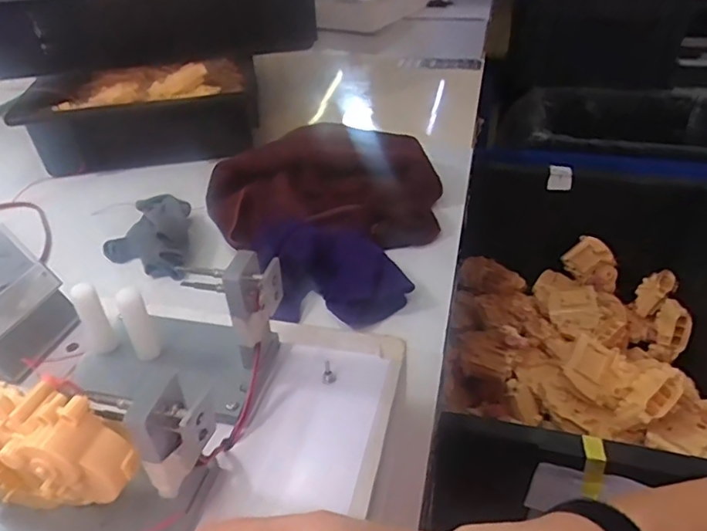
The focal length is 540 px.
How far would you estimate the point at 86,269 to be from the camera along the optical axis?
570 millimetres

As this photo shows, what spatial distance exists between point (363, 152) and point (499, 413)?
38.2 centimetres

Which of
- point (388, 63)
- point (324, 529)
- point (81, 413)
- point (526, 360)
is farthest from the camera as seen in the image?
point (388, 63)

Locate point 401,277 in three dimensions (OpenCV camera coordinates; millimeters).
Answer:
(45, 11, 499)

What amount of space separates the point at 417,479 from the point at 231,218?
353 millimetres

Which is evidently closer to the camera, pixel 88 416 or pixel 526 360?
pixel 88 416

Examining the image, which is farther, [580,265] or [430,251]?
[580,265]

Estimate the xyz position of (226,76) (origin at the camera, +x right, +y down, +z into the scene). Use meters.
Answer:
(-0.203, -0.302, 0.860)

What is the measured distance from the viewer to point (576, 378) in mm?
661

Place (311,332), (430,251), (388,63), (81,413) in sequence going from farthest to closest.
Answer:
1. (388,63)
2. (430,251)
3. (311,332)
4. (81,413)

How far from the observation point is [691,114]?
2089 millimetres

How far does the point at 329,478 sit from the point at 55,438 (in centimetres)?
13.6

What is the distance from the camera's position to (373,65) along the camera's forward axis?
1329 mm

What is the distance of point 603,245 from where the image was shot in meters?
0.899

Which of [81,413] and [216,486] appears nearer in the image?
[81,413]

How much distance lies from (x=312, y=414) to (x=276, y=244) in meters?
0.251

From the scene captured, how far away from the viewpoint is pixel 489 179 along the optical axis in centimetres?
87.9

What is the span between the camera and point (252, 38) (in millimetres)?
838

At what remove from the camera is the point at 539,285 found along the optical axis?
2.992 ft

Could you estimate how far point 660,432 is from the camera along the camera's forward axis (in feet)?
1.962

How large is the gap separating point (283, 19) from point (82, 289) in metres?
0.618

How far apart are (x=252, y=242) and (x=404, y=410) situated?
0.822 feet

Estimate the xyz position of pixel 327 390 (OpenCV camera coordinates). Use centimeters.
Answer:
(-1.6, 7.8, 33.3)
